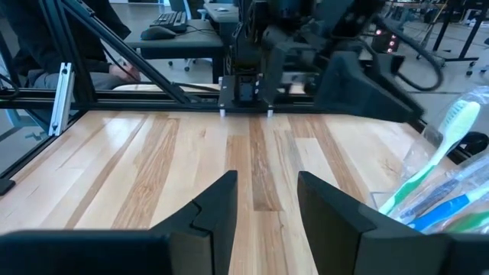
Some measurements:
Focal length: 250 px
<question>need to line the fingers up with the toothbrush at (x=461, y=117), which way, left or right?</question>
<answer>right</answer>
